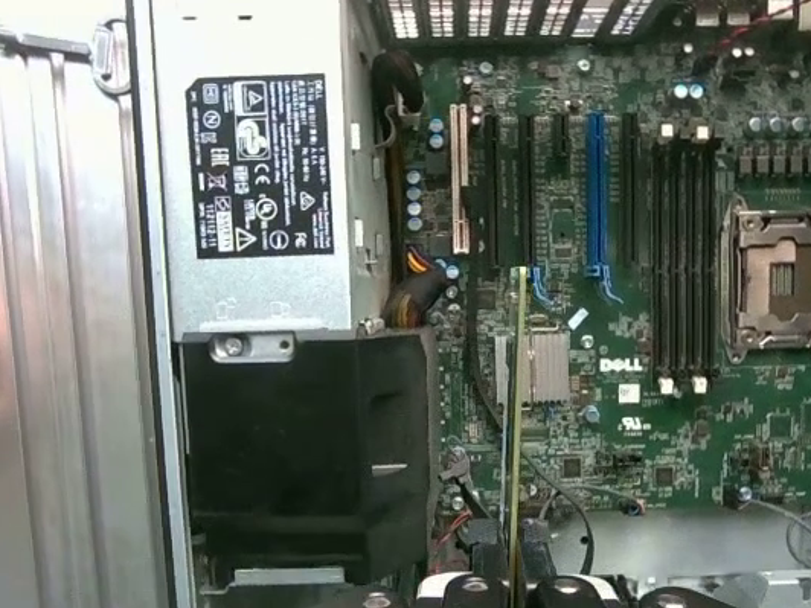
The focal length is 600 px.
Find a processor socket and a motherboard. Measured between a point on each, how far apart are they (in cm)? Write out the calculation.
Processor socket: at (785, 285), depth ~ 36.9 cm
Motherboard: at (666, 179), depth ~ 36.3 cm
Offset in the image plane ~ 10.0 cm
Depth offset = 36.9 - 36.3 = 0.6 cm
Distance = sqrt(offset in the image plane**2 + depth offset**2) = sqrt(10.0**2 + 0.6**2) = 10.0 cm
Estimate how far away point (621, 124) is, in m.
0.358
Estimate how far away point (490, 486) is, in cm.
38.0
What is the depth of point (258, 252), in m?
0.220
